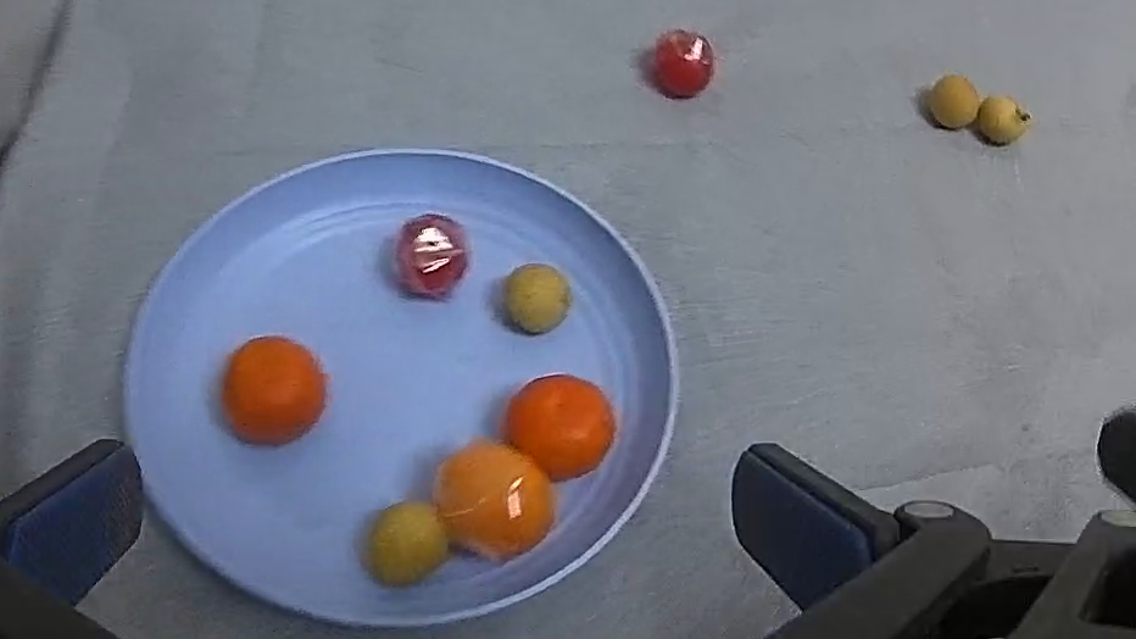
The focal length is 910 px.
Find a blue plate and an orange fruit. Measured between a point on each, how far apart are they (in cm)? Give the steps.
Blue plate: pixel (423, 377), depth ~ 33.7 cm
Orange fruit: pixel (491, 498), depth ~ 27.7 cm
Difference across the image ~ 3.7 cm
Depth difference = 33.7 - 27.7 = 6.0 cm
Distance = sqrt(difference across the image**2 + depth difference**2) = sqrt(3.7**2 + 6.0**2) = 7.0 cm
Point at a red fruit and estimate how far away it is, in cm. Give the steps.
Pixel: (430, 250)
Edges: (431, 215), (431, 298)
Size in pixels = 298 - 215 = 83 px
Real size ~ 3.2 cm
Distance from the camera = focal length * real size / size in pixels = 910 * 3.2 / 83 = 35.1 cm
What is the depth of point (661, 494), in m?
0.309
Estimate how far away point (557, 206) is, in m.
0.365
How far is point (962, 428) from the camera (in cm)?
31.5
